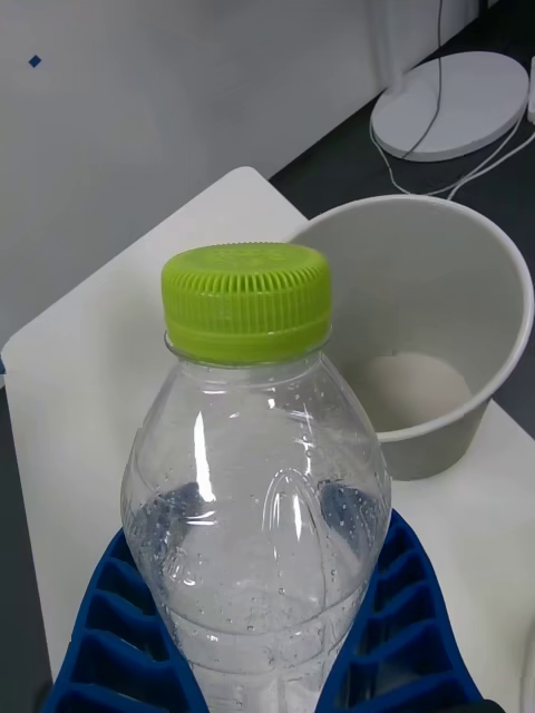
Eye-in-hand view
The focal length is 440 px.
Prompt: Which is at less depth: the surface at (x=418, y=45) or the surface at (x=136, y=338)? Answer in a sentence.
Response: That's the surface at (x=136, y=338).

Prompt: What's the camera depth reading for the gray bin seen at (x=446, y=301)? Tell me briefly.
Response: Estimated at 16.3 inches.

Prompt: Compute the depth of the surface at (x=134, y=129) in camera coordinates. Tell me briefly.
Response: Depth: 60.1 inches.

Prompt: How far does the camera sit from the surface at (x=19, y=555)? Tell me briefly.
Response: Roughly 64.7 inches from the viewpoint.

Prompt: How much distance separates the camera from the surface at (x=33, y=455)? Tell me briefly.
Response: Maybe 27.2 inches.

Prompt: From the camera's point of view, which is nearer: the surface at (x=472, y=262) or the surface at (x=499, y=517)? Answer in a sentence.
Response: The surface at (x=472, y=262) is closest.

